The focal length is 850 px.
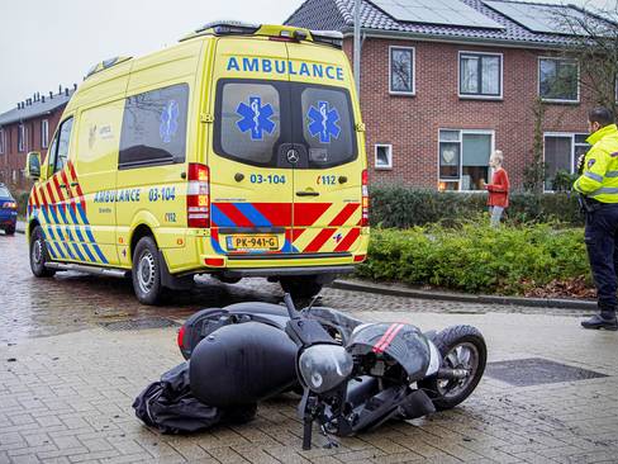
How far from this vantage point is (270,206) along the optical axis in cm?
905

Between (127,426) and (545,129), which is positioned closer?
(127,426)

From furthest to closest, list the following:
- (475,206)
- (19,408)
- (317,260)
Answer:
(475,206), (317,260), (19,408)

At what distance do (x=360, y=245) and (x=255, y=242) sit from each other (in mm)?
1382

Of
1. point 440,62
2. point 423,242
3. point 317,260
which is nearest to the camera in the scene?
point 317,260

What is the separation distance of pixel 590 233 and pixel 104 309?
516 centimetres

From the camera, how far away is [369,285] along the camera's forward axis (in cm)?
1133

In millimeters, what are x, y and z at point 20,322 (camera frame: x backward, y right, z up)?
(-8453, -2882, -906)

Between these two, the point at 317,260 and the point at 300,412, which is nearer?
the point at 300,412

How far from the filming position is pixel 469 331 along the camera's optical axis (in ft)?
16.6

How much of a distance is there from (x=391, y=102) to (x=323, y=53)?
17892mm

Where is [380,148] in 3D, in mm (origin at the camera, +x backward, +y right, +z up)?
(-27270, 2283, 2649)

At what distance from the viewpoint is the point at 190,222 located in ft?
28.7

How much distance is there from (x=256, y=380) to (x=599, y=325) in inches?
182

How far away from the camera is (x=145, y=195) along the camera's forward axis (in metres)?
9.62

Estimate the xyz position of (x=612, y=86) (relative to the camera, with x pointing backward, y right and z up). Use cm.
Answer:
(-2356, 831, 397)

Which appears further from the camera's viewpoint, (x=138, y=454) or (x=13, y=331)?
(x=13, y=331)

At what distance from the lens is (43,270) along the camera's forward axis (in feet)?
41.8

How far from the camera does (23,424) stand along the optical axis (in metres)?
4.68

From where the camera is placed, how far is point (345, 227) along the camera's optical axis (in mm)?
9584

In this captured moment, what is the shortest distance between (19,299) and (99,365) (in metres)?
4.51

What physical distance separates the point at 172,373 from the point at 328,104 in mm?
5320

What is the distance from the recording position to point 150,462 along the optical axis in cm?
410
